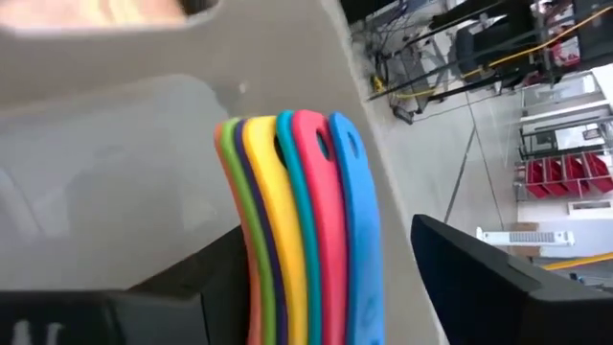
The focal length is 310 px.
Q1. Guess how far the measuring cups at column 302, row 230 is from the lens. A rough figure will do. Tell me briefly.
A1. I'd estimate 3 inches.

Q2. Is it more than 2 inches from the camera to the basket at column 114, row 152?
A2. yes

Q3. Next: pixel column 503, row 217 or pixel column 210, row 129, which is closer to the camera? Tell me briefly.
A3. Closer: pixel column 210, row 129

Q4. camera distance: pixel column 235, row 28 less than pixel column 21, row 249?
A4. no

